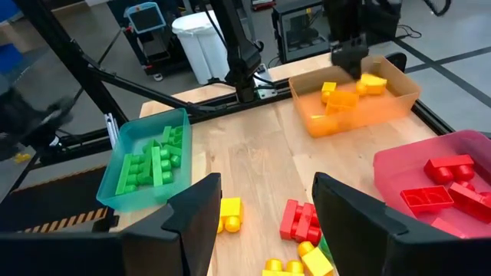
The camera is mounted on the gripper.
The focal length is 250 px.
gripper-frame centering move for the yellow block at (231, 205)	left by 4 centimetres; down by 22 centimetres
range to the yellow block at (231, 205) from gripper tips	37 centimetres
